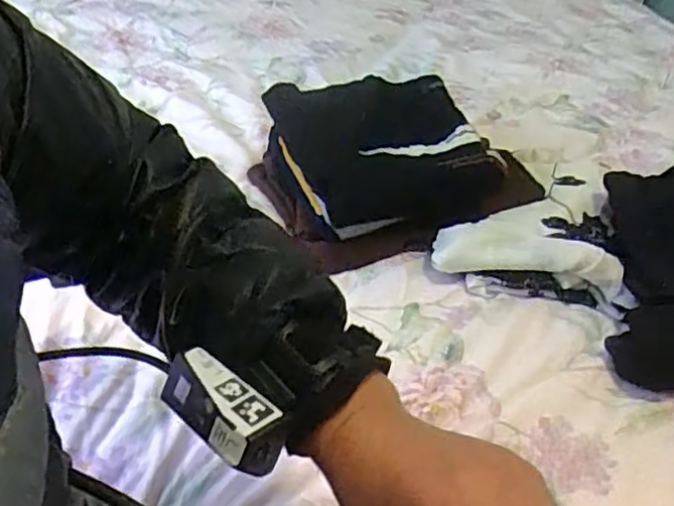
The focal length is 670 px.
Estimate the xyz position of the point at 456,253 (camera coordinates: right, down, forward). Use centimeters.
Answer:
(12.1, 0.0, 66.7)

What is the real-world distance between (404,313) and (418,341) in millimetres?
39

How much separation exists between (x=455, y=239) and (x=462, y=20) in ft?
2.693

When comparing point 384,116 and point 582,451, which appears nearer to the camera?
point 582,451

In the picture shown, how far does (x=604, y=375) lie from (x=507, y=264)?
0.142m

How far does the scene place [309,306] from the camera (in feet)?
1.158

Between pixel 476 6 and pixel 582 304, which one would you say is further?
pixel 476 6

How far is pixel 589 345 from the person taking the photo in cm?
61.1

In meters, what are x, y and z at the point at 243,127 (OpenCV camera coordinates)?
(-0.126, -0.168, 0.898)

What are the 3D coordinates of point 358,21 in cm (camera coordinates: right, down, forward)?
(3.9, -41.9, 120.4)

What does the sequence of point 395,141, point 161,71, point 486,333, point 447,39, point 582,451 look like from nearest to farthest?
point 582,451, point 486,333, point 395,141, point 161,71, point 447,39

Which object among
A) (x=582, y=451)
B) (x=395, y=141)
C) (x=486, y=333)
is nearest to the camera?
(x=582, y=451)

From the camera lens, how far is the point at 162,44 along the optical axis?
3.470ft

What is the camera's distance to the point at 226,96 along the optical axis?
936mm

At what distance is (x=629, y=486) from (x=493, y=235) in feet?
0.907

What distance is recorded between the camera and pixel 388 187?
72.3cm

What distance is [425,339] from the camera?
0.605m

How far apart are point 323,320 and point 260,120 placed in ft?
1.937

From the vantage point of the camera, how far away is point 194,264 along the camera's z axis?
14.21 inches

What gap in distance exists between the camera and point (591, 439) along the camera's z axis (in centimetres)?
53.0

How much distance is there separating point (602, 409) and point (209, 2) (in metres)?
0.960

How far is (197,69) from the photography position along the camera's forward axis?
3.215 feet

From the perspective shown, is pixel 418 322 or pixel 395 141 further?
pixel 395 141
